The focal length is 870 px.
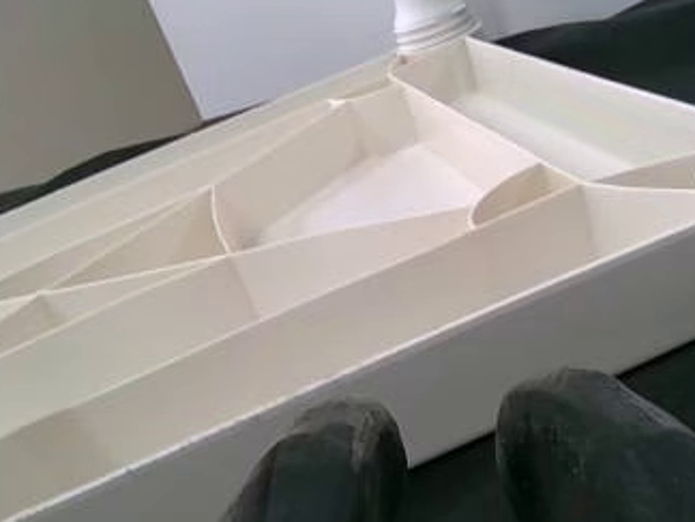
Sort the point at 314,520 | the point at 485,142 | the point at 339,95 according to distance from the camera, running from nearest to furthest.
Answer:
the point at 314,520, the point at 485,142, the point at 339,95

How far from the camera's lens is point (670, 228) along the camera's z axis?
201mm

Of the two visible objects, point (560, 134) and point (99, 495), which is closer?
point (99, 495)

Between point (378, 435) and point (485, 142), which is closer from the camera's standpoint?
point (378, 435)

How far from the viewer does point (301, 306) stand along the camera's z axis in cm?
21.4

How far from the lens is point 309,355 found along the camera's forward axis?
0.709 feet

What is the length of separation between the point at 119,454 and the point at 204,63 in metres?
0.540

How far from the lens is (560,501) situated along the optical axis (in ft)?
0.259

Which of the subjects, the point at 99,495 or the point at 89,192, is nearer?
the point at 99,495

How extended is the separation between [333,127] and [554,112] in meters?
0.122

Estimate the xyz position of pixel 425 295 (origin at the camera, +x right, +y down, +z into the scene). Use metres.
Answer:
(0.020, 0.009, 0.222)

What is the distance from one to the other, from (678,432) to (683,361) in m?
0.150

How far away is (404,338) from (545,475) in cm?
13.8

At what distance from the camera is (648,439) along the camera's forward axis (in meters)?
0.073

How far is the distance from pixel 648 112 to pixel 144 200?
0.234 meters

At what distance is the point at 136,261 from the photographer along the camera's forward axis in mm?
342

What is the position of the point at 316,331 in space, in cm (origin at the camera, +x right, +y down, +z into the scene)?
(-0.7, 1.8, 21.6)

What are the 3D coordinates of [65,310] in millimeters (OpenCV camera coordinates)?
(-99, 18, 309)

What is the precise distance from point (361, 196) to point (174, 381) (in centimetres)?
19.5

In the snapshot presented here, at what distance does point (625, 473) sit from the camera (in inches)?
2.74

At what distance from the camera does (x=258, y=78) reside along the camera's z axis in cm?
70.0

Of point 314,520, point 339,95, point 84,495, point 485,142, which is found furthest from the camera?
point 339,95

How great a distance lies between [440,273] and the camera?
8.72 inches
